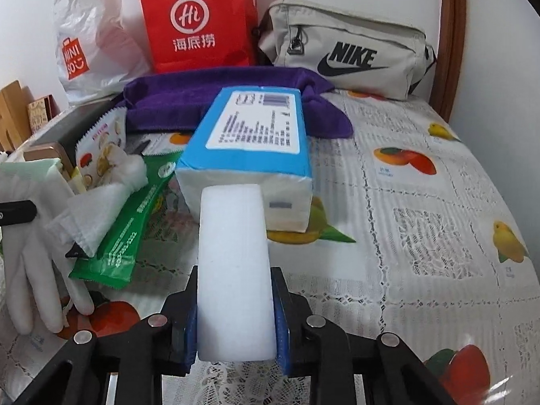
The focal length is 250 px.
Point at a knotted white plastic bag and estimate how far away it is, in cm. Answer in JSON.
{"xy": [98, 55], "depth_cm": 39.6}
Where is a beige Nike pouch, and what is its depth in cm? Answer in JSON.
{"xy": [380, 57], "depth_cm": 34.4}
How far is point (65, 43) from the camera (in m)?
0.367
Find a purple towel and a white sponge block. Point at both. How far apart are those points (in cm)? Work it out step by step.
Purple towel: at (165, 108), depth ≈ 28.6 cm
White sponge block: at (235, 282), depth ≈ 9.5 cm
Difference across the image ≈ 18.1 cm
Depth difference = 28.6 − 9.5 = 19.1 cm
Total distance = √(difference across the image² + depth difference²) = √(18.1² + 19.1²) = 26.3 cm
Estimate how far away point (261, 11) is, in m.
0.442
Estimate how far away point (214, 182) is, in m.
0.158
